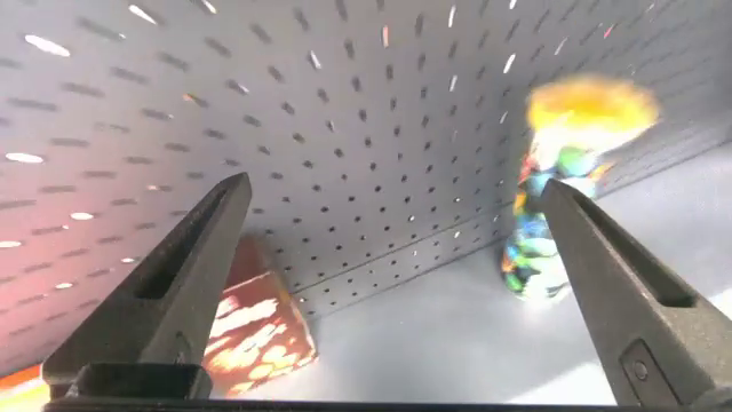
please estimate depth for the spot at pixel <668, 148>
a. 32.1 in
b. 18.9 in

b. 18.9 in

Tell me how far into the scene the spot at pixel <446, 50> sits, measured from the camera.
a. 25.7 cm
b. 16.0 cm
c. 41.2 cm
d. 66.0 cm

a. 25.7 cm

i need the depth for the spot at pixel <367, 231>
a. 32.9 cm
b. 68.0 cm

a. 32.9 cm

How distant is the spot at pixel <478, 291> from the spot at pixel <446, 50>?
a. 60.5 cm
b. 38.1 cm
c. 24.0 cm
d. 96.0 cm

c. 24.0 cm

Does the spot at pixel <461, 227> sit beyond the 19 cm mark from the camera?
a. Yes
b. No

a. Yes

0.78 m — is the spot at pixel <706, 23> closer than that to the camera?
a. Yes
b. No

a. Yes

